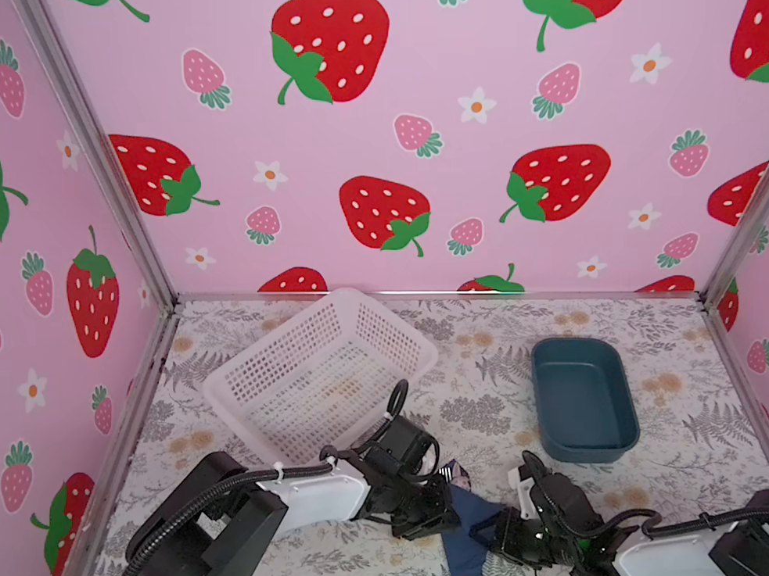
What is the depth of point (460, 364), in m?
1.13
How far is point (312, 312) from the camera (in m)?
1.08
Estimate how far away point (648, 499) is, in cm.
94.5
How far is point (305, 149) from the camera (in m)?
1.02
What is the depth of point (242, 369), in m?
1.01
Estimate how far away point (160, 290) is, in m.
1.23
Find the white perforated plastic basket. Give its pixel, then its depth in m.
(312, 388), 1.079 m
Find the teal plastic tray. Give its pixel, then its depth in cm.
(581, 389), 108.4 cm
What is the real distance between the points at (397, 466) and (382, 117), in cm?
59.3
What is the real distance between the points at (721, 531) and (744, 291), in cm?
84.2
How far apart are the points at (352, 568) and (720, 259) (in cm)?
97.4
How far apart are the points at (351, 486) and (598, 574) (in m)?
0.32
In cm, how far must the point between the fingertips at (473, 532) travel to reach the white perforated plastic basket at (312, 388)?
40.0
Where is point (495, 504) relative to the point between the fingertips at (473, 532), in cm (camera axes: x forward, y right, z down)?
2.9, 3.9, -3.6
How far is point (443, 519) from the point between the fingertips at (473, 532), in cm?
10.5
